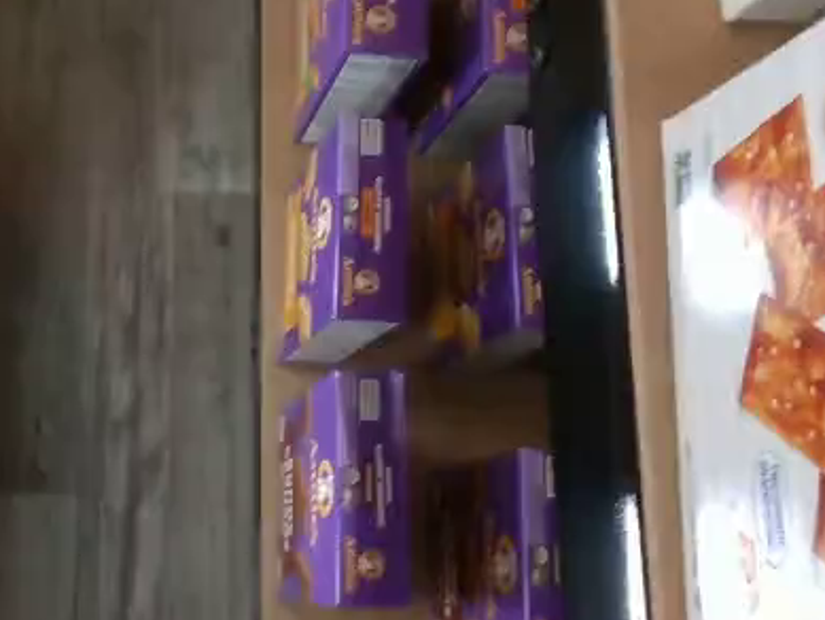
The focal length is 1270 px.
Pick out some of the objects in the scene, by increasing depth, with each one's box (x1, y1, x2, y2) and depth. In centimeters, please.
1. purple snack box: [280, 372, 411, 609]; 77.1 cm
2. purple snack box: [280, 115, 409, 363]; 82.1 cm
3. purple snack box: [475, 125, 543, 359]; 84.6 cm

